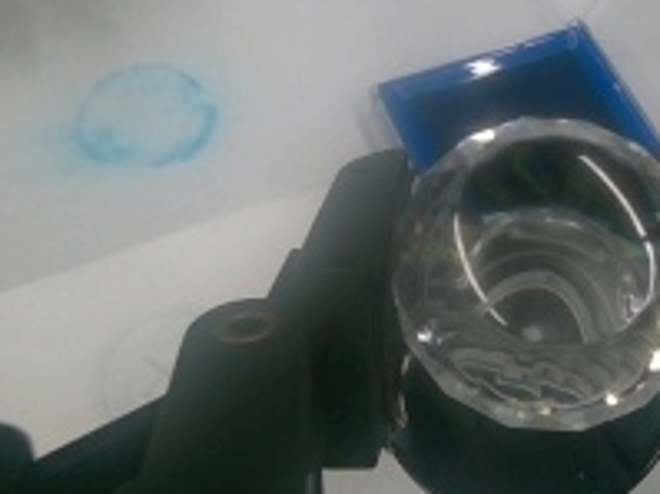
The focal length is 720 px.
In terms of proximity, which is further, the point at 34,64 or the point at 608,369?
the point at 34,64

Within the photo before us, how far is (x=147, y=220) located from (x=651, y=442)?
0.650 ft

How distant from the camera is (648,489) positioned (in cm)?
20.3

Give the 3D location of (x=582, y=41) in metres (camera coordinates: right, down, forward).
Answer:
(0.093, -0.077, 0.253)

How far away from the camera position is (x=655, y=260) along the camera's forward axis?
80 mm

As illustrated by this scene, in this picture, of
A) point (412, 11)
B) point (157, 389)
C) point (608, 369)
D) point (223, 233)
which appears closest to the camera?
point (608, 369)

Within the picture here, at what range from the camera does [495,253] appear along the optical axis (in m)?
0.087

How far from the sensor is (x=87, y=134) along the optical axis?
27.3cm

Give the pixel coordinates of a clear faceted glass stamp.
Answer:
(545, 270)

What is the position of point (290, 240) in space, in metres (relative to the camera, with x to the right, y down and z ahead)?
(-0.012, -0.003, 0.247)

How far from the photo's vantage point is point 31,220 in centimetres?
26.0

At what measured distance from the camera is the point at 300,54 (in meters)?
0.281

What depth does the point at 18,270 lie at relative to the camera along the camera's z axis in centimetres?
25.2

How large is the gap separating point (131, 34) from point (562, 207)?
9.55 inches

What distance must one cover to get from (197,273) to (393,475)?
0.089 meters

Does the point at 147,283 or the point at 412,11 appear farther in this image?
the point at 412,11

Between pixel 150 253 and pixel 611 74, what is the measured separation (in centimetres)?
17.1

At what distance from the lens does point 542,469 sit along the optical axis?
9.0 cm
